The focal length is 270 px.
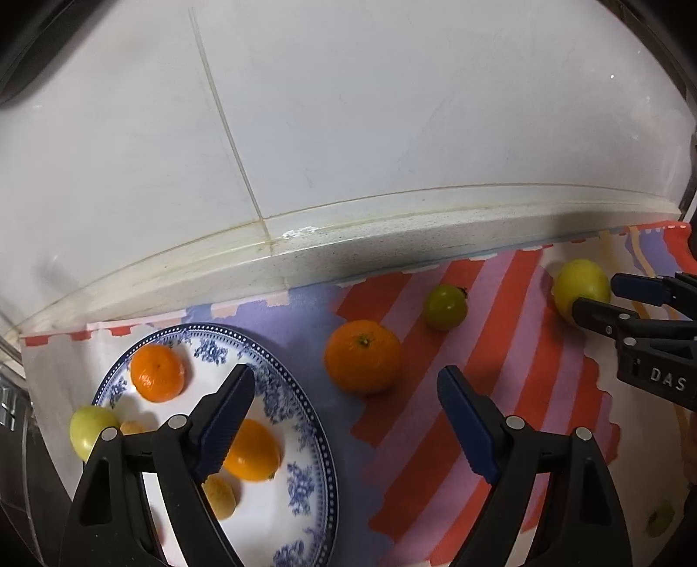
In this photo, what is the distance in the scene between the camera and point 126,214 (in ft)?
0.42

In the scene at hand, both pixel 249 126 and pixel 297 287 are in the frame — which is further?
pixel 297 287

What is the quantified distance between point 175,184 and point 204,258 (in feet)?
0.20

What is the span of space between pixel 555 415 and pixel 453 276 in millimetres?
122

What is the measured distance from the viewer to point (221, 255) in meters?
0.17

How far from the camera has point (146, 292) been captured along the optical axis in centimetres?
16.9

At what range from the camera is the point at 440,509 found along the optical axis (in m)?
0.10

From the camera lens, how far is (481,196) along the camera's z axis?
0.538ft

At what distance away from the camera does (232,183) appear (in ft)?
0.44

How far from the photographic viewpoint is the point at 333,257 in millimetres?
175

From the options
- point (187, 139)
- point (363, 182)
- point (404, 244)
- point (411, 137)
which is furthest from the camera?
point (404, 244)

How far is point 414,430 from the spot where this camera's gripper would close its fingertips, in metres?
0.06

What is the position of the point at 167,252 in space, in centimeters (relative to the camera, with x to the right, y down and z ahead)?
(-13.0, -3.2, 16.3)

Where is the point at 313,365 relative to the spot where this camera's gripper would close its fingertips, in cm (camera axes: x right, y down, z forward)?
(-1.9, 0.8, 3.2)

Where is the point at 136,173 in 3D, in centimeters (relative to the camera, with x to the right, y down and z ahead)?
(-12.4, -7.3, 11.0)

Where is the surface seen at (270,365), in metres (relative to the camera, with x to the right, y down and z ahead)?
(-0.045, 0.042, 0.153)

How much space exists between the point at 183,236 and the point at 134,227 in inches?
1.57

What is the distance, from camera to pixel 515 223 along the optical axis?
0.17 meters

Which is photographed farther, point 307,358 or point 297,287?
point 297,287

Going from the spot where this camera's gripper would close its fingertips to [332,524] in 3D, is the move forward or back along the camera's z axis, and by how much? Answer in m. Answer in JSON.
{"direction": "back", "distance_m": 0.035}

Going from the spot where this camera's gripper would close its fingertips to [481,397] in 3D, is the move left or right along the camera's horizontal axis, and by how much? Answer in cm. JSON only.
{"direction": "right", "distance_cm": 5.0}

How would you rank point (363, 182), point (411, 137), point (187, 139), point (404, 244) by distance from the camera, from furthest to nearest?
1. point (404, 244)
2. point (363, 182)
3. point (411, 137)
4. point (187, 139)

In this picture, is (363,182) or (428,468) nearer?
(428,468)

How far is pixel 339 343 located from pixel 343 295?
0.05 m

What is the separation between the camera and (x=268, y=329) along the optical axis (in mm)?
176

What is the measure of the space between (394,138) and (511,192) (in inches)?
4.12

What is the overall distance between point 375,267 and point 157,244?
159mm
